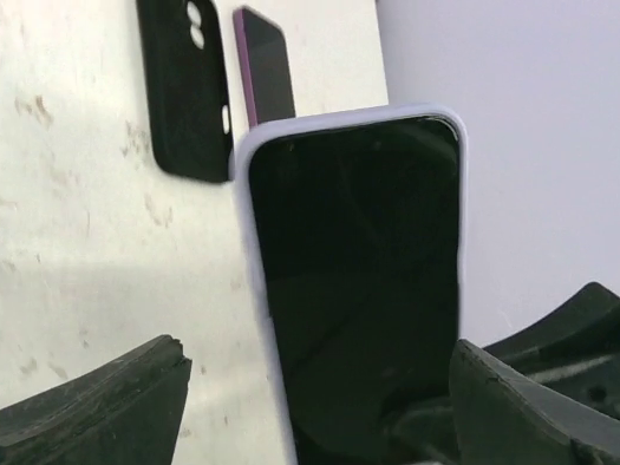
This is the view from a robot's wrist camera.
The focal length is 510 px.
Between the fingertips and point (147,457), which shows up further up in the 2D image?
the fingertips
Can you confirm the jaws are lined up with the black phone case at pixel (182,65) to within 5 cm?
no
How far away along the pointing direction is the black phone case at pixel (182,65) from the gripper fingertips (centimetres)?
27.8 cm
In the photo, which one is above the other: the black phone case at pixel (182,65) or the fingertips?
the black phone case at pixel (182,65)
